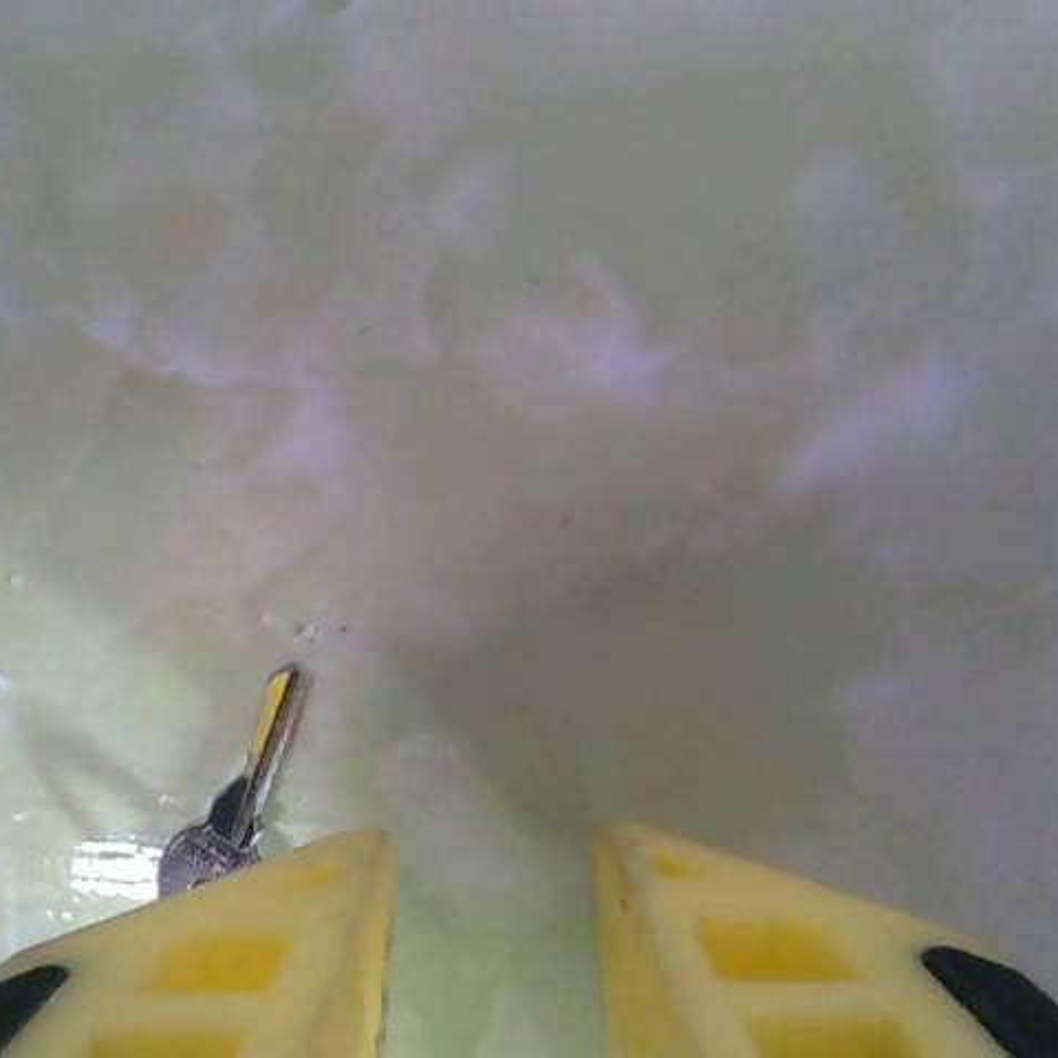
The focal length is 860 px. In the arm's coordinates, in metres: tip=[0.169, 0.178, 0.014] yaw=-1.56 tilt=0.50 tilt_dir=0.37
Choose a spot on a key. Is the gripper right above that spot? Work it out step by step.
Key: at (217, 847)
Where the gripper would land: (500, 849)
Error right in the picture ≈ -0.034 m
Error up in the picture ≈ -0.001 m
Picture right, in the arm's axes = (cos(yaw), sin(yaw)) = (cos(-1.56), sin(-1.56)) = (0.011, -1.000)
Picture up, in the arm's axes = (-sin(yaw), cos(yaw)) = (1.000, 0.011)
Move = error right · picture right + error up · picture up = -0.034 · (0.011, -1.000) + (-0.001) · (1.000, 0.011) = (-0.001, 0.034) m
Goal = tip + move = (0.169, 0.178) + (-0.001, 0.034) = (0.168, 0.212) m
Distance to move = √((-0.001)² + 0.034²) = 0.034 m
Lined up (within 0.02 m)? 0.034 ≥ 0.02, so no
